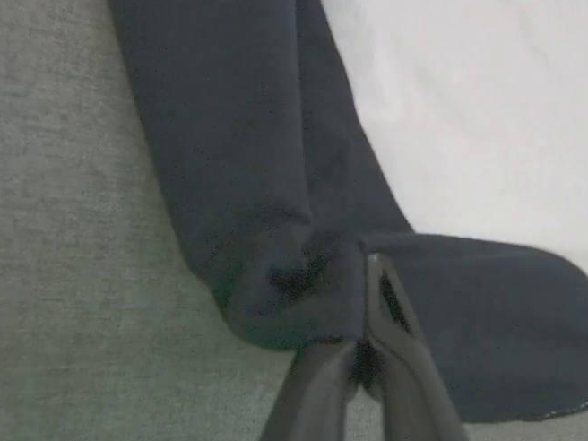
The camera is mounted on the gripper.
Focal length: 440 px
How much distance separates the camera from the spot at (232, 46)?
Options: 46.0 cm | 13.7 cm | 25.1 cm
13.7 cm
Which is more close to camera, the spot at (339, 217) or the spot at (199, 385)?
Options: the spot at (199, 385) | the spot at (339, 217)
the spot at (199, 385)
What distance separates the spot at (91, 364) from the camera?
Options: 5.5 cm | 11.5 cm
11.5 cm
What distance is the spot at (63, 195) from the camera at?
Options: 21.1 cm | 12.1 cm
12.1 cm
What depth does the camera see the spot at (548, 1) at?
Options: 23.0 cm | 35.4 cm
23.0 cm
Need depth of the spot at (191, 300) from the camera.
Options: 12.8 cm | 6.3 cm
12.8 cm
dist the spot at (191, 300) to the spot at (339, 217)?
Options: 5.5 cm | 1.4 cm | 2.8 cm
5.5 cm
